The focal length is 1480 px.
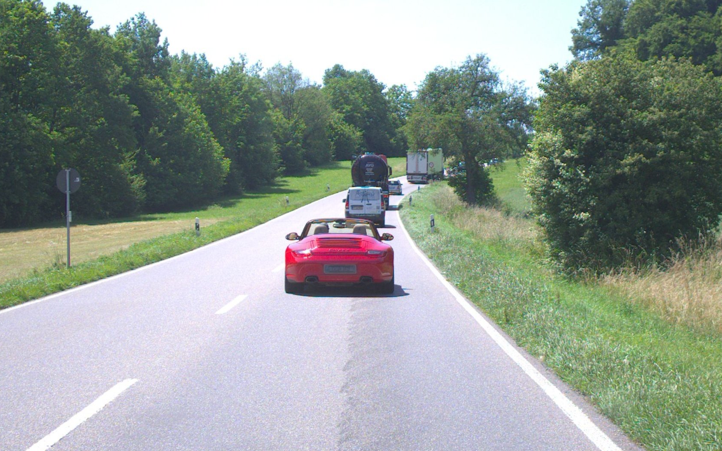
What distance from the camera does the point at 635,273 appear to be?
32968 millimetres

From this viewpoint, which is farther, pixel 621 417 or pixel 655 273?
pixel 655 273

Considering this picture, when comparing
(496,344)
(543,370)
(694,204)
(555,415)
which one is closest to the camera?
(555,415)

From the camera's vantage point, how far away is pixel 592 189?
3375 cm

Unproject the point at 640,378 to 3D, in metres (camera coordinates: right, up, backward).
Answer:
(2.13, -1.16, -11.19)

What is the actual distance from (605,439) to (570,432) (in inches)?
14.0

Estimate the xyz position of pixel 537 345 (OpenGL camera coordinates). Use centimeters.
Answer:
(191, -128, -1589)

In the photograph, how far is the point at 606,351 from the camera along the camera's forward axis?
13.7 m

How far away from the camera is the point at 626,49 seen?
34.6 m

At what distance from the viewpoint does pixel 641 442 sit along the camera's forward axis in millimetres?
9553

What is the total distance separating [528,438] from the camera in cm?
987

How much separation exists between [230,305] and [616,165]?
46.7 feet

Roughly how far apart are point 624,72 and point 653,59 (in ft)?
7.42

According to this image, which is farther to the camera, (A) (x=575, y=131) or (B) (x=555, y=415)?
(A) (x=575, y=131)

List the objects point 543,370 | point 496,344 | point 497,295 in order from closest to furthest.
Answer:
1. point 543,370
2. point 496,344
3. point 497,295

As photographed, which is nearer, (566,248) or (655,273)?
(655,273)

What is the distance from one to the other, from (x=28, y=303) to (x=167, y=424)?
1426 cm

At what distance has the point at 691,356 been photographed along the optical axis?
13907mm

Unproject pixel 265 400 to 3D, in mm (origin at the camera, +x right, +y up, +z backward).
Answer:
(-756, -1373, -11652)

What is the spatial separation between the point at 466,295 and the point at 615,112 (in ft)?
37.1

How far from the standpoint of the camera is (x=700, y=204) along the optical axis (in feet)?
114

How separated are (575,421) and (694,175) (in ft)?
78.2

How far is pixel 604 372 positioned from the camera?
12225 mm
